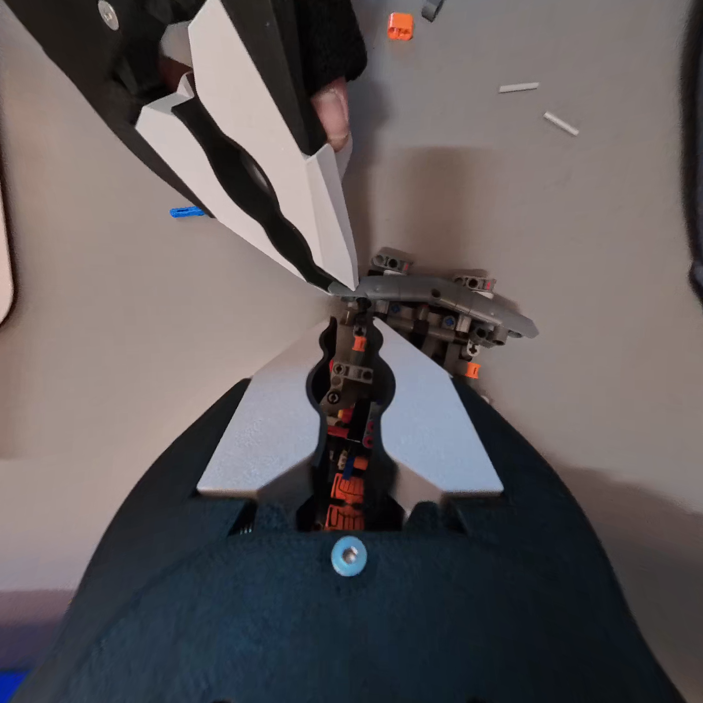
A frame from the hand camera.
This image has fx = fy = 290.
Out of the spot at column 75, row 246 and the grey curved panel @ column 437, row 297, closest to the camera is the grey curved panel @ column 437, row 297.
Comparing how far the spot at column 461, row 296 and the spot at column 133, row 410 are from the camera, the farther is the spot at column 133, row 410.
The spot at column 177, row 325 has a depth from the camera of 18.5 centimetres.
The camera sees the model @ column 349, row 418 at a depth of 15.9 centimetres.
